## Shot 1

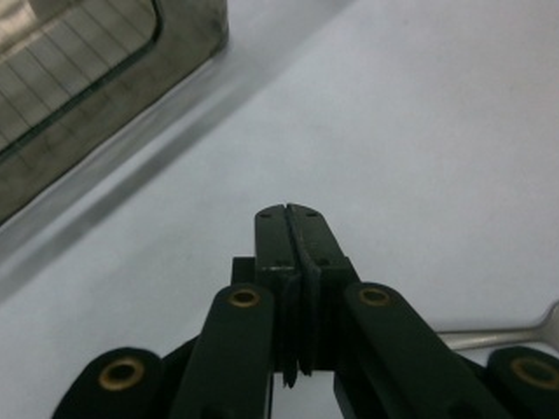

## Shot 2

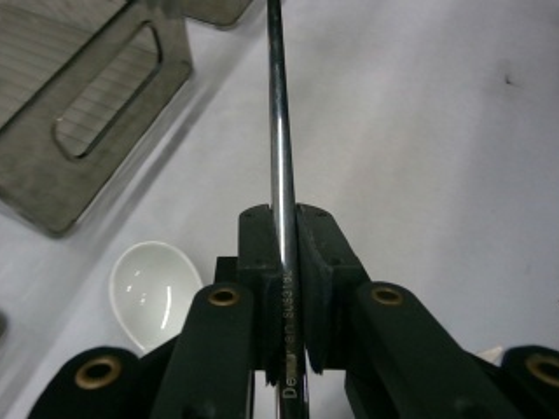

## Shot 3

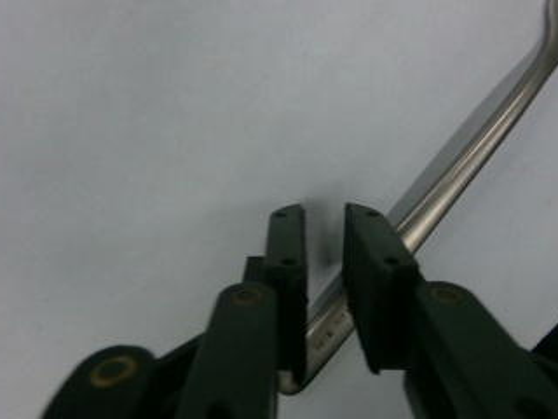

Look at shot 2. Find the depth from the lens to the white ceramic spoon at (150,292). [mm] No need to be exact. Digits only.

187

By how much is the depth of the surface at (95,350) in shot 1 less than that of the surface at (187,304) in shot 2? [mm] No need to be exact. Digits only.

58

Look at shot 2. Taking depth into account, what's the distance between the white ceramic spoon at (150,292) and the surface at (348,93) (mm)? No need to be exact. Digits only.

175

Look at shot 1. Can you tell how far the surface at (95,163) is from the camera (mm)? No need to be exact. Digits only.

146

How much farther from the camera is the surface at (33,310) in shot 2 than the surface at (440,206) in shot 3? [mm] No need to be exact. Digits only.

70

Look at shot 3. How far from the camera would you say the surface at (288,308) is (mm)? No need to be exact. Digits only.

73

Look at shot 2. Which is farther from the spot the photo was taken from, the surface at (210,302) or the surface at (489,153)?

surface at (489,153)

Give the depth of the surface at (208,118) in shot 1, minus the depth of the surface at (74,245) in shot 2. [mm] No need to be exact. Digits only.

-44

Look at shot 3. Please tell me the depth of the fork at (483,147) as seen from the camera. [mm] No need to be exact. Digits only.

109

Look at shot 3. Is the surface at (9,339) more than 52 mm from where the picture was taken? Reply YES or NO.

YES

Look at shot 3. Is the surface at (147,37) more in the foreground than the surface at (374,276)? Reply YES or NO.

NO

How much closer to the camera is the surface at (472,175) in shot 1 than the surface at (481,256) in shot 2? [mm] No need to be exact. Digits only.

47

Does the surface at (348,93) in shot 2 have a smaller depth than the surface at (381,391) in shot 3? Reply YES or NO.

NO

